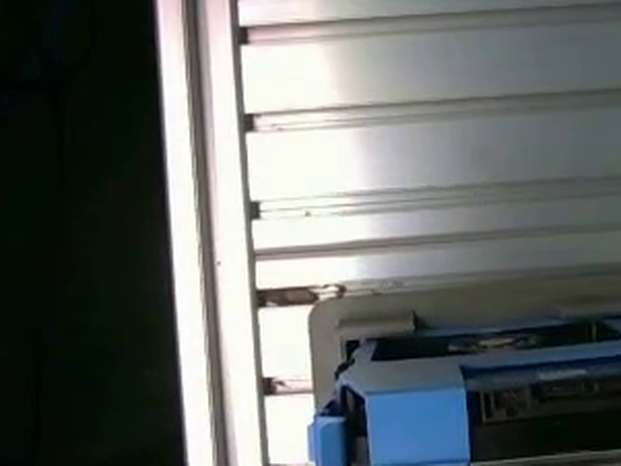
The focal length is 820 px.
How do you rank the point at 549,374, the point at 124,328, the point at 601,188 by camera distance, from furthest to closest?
1. the point at 124,328
2. the point at 601,188
3. the point at 549,374

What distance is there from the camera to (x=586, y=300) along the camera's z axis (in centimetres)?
34.7

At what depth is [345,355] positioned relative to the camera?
328 millimetres

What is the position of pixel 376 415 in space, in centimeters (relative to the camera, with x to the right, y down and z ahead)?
(1.7, 4.7, 21.1)

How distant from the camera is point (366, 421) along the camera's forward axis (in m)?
0.21

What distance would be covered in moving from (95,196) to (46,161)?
8.9 cm

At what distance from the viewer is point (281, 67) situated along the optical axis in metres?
0.38

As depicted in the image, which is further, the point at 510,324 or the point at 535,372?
the point at 510,324

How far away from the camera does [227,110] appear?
1.242 feet

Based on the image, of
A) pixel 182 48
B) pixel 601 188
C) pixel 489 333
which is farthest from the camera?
pixel 182 48

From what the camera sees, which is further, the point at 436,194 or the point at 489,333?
the point at 436,194

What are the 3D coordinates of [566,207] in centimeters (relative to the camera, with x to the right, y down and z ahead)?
(11.6, -1.2, 35.9)

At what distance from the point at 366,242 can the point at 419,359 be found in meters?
0.12

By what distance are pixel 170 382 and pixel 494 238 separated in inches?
37.45

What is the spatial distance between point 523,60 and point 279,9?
0.11 m

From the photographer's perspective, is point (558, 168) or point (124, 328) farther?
point (124, 328)

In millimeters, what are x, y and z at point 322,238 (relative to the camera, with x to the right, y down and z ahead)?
(7, 2, 374)

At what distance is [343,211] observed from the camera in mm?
373

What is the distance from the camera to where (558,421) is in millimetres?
209

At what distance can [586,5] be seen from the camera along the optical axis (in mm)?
358

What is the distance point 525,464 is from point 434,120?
18.9 centimetres

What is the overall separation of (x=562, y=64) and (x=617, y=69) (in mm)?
26

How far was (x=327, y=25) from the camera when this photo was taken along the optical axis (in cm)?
37.5
